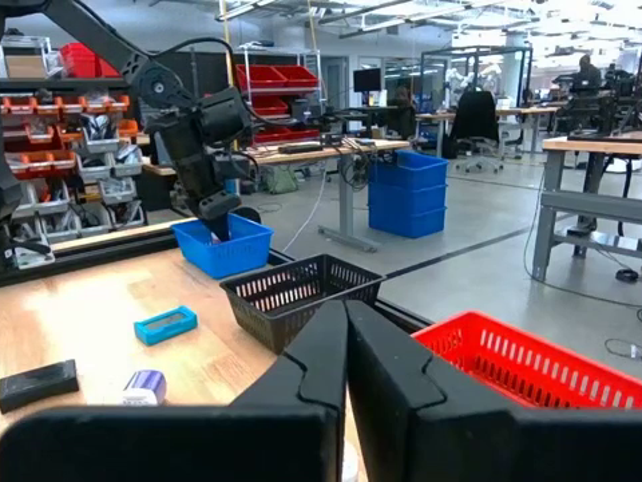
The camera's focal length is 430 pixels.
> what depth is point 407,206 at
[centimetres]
326.8 centimetres
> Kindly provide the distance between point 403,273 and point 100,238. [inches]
85.1 inches
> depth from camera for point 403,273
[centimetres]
272.5 centimetres
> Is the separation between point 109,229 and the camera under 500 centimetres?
Yes
